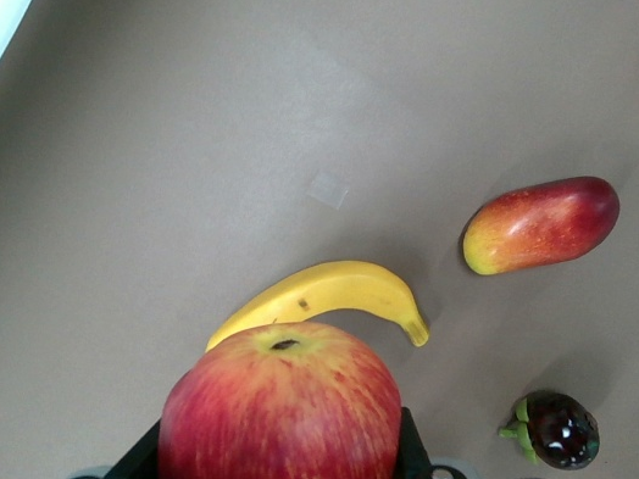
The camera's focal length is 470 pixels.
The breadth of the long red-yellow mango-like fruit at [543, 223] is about 0.06 m.
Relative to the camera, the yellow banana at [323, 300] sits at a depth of 0.37 m.
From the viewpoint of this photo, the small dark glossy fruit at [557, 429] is 0.38 m away.
